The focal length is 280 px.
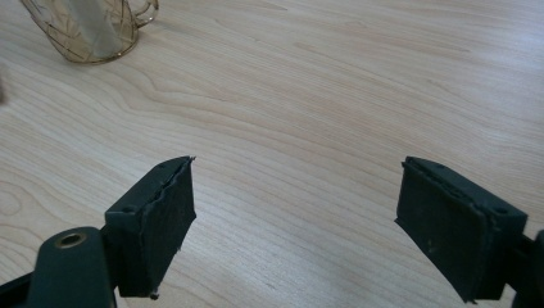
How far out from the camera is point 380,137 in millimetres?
188

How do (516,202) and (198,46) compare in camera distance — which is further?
(198,46)

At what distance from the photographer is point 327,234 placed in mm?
150

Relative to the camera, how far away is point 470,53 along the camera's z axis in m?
0.24

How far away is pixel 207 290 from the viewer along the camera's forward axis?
0.441 feet

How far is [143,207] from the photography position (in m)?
0.07

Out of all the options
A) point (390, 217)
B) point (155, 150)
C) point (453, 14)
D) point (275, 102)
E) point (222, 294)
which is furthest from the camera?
point (453, 14)

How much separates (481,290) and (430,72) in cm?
20.5

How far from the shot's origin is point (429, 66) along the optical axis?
232 mm

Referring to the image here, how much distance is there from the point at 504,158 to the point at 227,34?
0.798 ft

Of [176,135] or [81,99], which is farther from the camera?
[81,99]

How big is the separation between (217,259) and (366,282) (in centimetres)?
7.5

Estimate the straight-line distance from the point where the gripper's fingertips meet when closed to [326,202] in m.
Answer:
0.06

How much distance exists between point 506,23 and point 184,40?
31.0 centimetres

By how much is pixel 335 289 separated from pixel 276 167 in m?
0.08

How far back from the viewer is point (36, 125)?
203mm

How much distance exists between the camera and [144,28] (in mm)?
278

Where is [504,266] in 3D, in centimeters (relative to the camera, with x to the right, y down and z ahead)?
(5.4, 2.6, 6.4)

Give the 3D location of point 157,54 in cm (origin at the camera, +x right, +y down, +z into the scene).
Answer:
(-10.4, -9.0, 25.2)

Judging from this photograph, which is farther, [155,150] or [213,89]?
[213,89]

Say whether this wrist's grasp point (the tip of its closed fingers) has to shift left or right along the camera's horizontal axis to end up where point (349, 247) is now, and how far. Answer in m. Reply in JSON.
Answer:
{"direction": "right", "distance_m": 0.032}

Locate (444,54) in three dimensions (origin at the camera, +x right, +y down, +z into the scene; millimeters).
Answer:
(151, -86, 241)

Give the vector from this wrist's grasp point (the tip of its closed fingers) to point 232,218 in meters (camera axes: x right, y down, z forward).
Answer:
(-0.030, 0.030, 0.044)

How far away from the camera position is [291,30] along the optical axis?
0.27m

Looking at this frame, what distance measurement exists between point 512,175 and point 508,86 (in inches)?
3.49

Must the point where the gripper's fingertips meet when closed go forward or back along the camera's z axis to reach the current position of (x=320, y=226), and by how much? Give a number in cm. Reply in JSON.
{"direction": "forward", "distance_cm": 4.0}

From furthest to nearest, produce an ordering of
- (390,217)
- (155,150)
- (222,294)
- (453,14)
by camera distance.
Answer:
(453,14) > (155,150) > (390,217) > (222,294)
